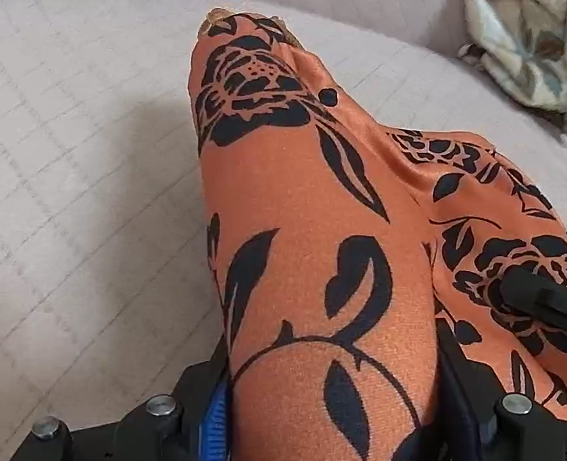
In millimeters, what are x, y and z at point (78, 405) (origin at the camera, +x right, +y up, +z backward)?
(-99, -81, -157)

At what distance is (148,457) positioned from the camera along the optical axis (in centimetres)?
6.7

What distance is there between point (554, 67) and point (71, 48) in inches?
26.10

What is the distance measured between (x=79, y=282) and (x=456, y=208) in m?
0.21

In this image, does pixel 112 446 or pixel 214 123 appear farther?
pixel 214 123

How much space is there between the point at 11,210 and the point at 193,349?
13.8 centimetres

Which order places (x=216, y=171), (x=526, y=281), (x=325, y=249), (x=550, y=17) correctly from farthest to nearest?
1. (x=550, y=17)
2. (x=526, y=281)
3. (x=216, y=171)
4. (x=325, y=249)

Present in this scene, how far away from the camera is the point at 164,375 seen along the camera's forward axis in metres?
0.18

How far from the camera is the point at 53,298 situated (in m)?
0.18

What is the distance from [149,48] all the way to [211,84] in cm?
22.4

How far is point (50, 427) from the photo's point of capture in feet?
0.24

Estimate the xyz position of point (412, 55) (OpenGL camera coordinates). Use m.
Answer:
(0.185, 0.259, -0.526)

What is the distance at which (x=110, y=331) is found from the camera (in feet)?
0.60

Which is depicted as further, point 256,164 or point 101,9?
point 101,9

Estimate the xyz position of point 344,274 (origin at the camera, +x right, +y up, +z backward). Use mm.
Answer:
(15, -11, -96)

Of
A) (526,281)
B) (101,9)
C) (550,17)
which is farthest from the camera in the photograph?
(550,17)

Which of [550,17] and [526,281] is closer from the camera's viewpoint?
[526,281]

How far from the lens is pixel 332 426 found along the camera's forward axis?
0.262ft

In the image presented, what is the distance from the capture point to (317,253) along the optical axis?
9.9 cm

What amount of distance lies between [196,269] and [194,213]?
39mm

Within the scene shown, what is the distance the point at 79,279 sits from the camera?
7.63 inches

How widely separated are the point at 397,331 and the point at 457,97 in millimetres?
493

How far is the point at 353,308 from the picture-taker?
0.09m
